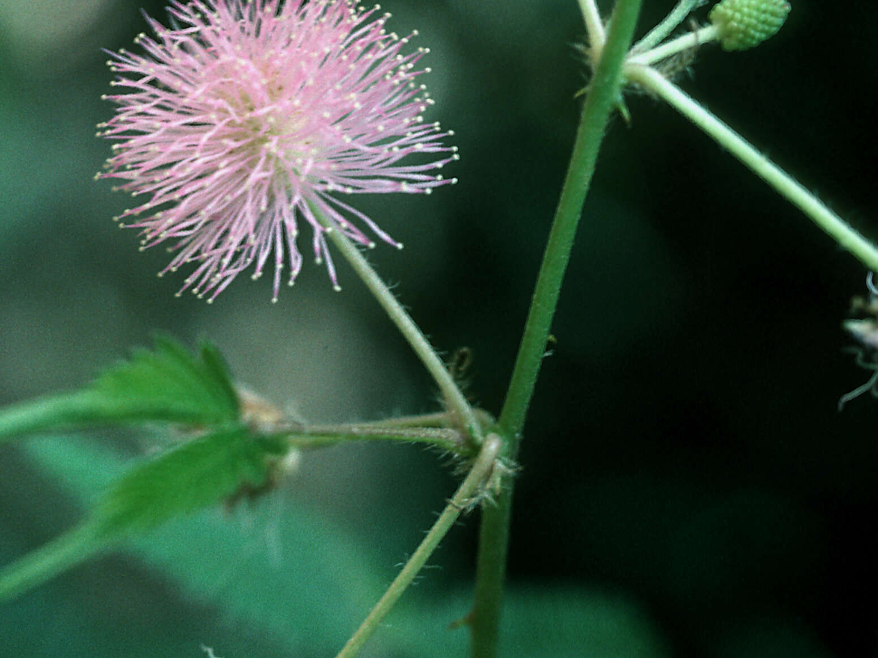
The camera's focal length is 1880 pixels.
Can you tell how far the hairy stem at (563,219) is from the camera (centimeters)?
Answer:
10.5 cm.
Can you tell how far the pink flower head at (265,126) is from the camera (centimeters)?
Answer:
11.1 cm.
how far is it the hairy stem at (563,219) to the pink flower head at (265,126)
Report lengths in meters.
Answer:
0.019 m.
